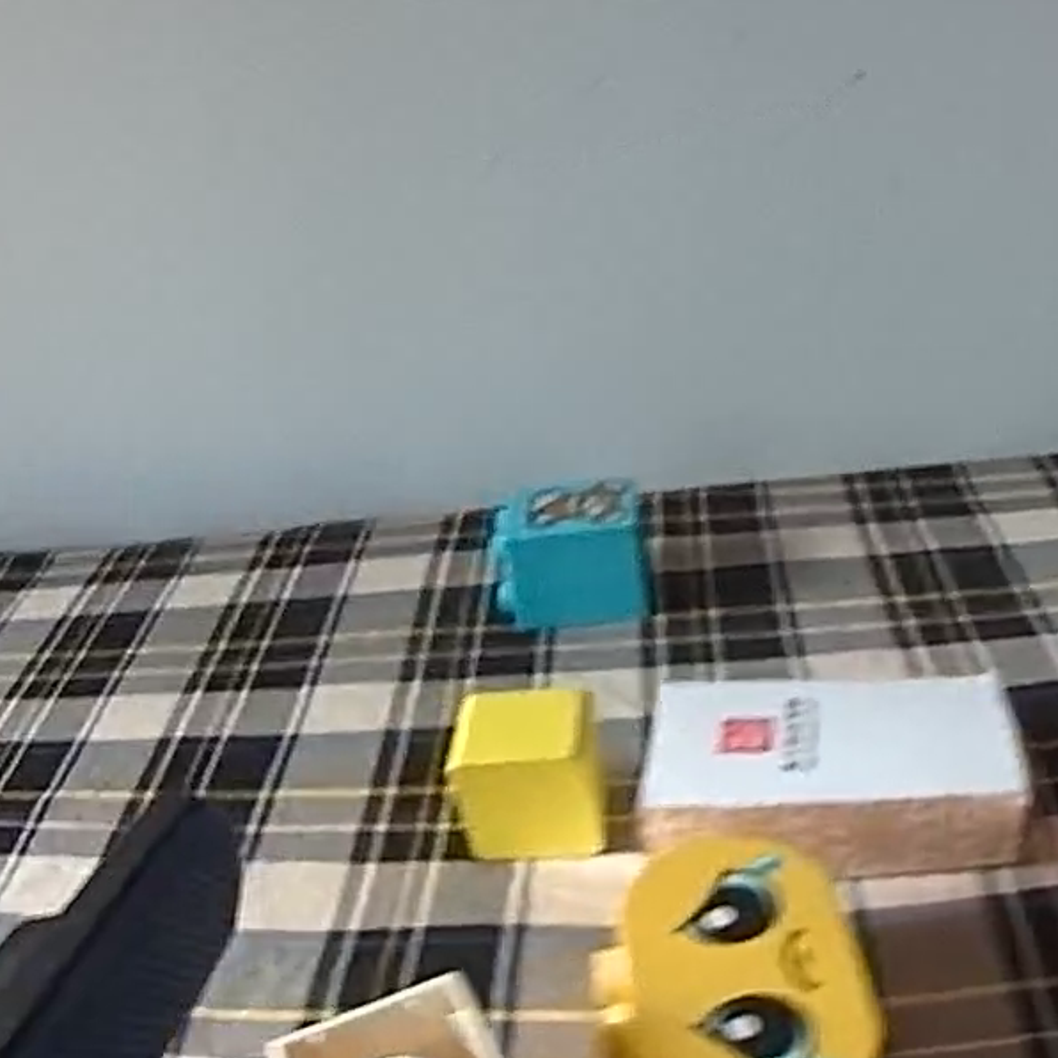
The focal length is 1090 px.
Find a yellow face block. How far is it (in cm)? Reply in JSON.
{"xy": [746, 1032], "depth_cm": 14.8}
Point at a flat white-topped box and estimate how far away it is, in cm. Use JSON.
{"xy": [835, 765], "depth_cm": 20.9}
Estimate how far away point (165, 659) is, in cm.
30.5
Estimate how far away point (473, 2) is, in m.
0.322
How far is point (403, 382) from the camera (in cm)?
37.1
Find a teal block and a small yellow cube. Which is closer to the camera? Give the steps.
Teal block: pixel (568, 552), depth ~ 29.9 cm
Small yellow cube: pixel (528, 774), depth ~ 21.6 cm
Depths: 21.6 < 29.9
Closer to the camera: small yellow cube
